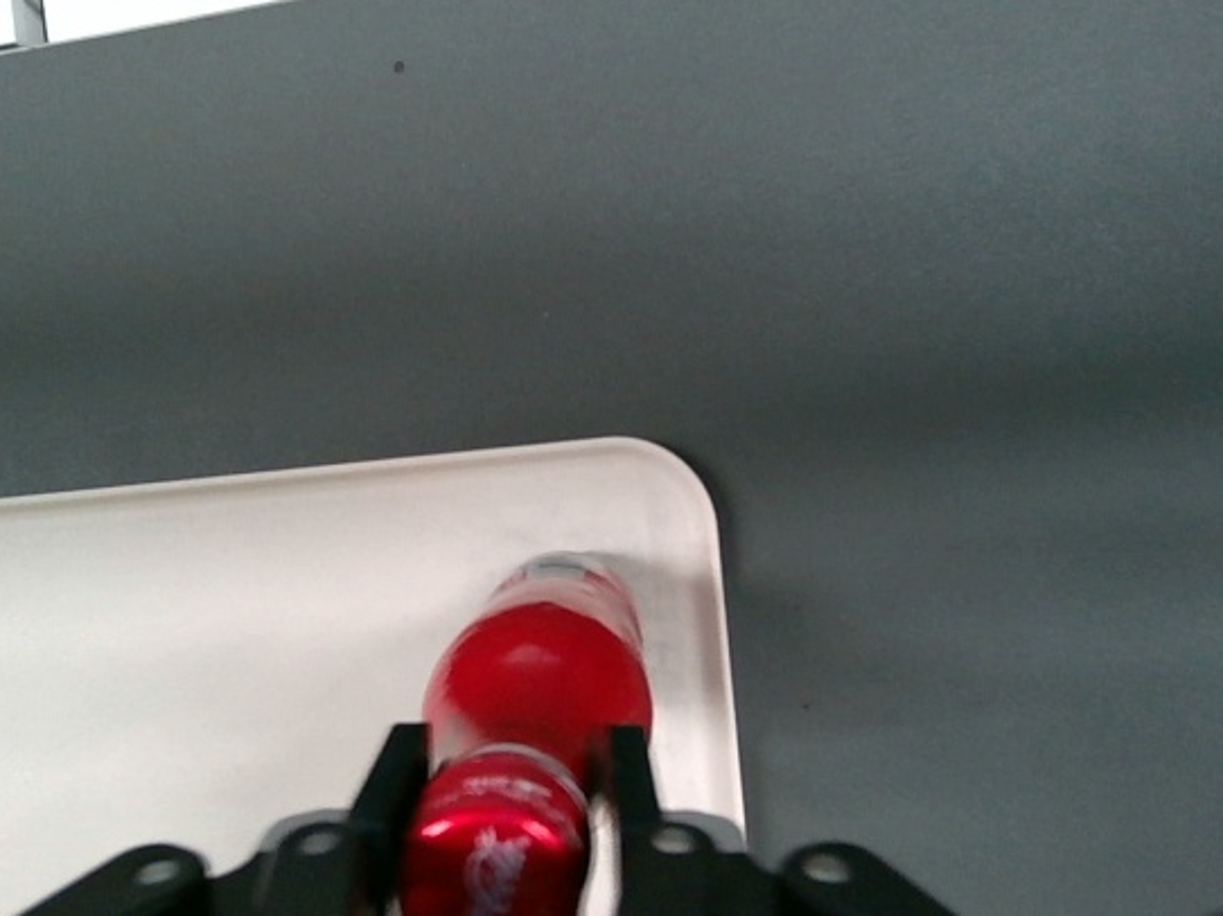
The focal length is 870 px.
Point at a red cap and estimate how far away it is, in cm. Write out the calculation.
Position in the image: (495, 847)
Edge pixels: (407, 842), (583, 882)
Apparent size = √((583 - 407)² + (882 - 842)²) = 180 px
Actual size ≈ 2.4 cm
Distance = focal length · actual size / apparent size = 870 · 2.4 / 180 = 11.6 cm
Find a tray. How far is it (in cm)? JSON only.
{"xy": [75, 677], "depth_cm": 32.3}
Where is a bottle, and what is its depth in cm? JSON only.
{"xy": [540, 675], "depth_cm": 15.9}
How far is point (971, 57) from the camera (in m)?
0.30
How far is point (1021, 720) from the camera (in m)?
0.29
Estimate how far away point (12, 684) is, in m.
0.33
